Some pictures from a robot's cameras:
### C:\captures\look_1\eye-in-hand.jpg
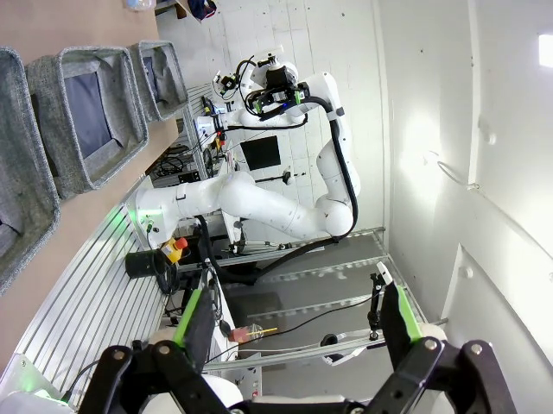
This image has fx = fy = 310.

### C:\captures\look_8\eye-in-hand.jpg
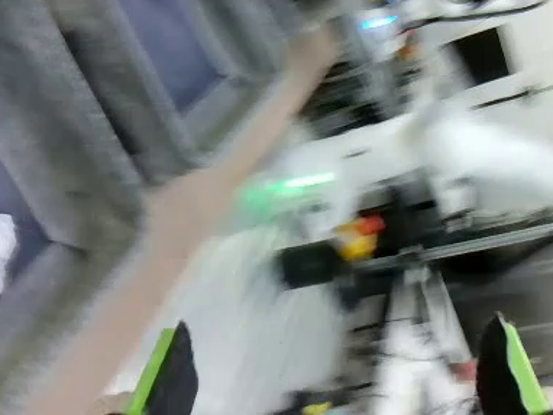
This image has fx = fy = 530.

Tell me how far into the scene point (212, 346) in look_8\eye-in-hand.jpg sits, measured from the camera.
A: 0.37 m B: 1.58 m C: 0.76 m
C

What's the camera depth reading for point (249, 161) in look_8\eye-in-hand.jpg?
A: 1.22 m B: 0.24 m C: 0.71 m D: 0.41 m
C

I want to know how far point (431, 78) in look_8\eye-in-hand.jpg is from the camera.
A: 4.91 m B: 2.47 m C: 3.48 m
B

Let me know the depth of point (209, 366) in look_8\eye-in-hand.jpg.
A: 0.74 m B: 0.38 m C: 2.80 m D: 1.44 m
A

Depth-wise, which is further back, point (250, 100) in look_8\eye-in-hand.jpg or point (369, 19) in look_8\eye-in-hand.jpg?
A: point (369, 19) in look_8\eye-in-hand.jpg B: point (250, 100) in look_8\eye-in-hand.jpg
A

